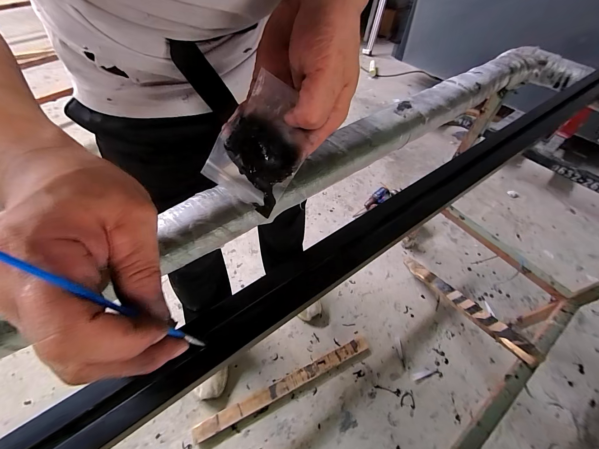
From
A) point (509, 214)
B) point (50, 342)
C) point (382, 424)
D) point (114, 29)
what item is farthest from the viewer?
point (509, 214)

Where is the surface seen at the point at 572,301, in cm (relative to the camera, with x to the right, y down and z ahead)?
(75.1, 21.1, 73.5)

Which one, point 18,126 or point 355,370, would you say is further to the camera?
point 355,370

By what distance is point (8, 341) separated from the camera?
227 millimetres

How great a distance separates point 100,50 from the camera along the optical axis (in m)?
0.311

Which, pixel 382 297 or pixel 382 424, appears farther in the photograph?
pixel 382 297

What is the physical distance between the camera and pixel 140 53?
30.3cm

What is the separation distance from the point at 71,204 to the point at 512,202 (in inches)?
68.62

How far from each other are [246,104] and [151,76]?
0.193 m

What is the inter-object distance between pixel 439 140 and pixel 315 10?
1848 mm

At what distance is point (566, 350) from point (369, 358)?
706 mm

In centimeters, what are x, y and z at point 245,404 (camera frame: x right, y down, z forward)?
(-16.3, 54.9, 81.3)

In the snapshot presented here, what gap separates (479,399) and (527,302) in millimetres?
436

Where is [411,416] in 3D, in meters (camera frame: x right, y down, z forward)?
(0.344, 0.587, 0.818)

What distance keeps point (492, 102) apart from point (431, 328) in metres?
0.747

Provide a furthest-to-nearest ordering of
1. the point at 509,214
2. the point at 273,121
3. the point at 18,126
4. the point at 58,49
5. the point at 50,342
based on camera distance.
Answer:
1. the point at 509,214
2. the point at 58,49
3. the point at 273,121
4. the point at 18,126
5. the point at 50,342

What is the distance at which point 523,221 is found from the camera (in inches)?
51.79

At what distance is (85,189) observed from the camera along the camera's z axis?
137 mm

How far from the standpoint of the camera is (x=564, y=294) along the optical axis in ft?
2.450

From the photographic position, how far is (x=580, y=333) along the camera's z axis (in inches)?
38.48

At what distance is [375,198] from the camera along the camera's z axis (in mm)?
1301

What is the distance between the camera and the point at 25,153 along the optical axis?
15.3cm

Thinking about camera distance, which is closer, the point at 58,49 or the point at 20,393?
the point at 58,49
